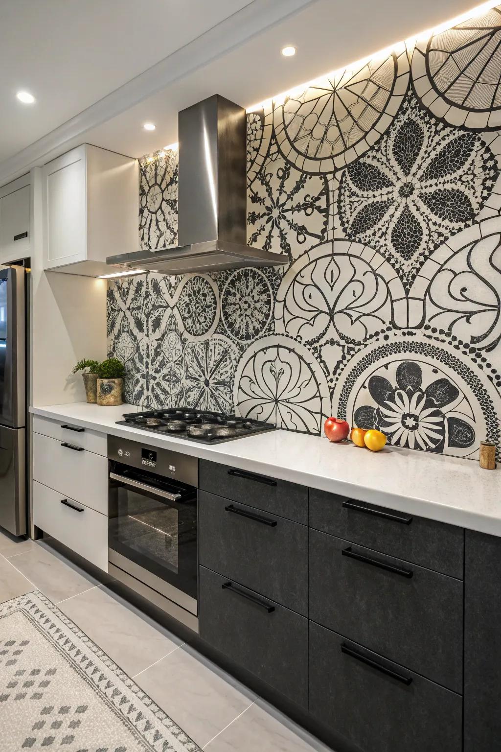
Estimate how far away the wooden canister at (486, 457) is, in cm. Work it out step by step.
Endpoints: (487, 442), (487, 470)
True size ≈ 9.6 cm
Size in the image = 470 - 442 = 28 px
Focal length ≈ 450 px
Distance from the camera = focal length × true size / size in the image = 450 × 9.6 / 28 = 154.3 cm
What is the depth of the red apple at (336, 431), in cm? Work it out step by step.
Endpoints: (323, 430), (350, 430)
True size ≈ 11.5 cm
Size in the image = 350 - 323 = 27 px
Distance from the camera = focal length × true size / size in the image = 450 × 11.5 / 27 = 191.7 cm
